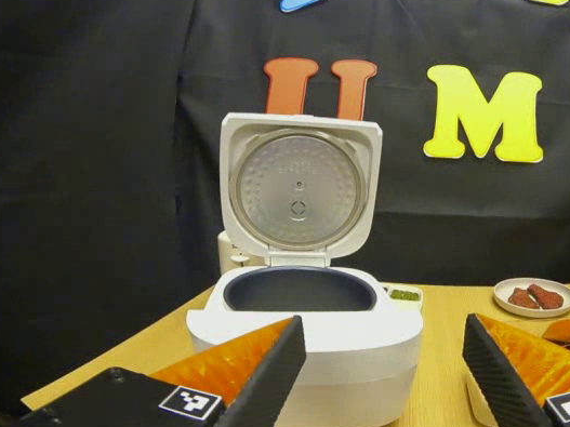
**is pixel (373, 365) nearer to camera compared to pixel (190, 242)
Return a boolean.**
true

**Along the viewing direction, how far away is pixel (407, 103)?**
~78.3 centimetres

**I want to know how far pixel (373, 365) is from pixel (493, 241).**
~69.0 centimetres

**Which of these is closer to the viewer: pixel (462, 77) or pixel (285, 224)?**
pixel (285, 224)

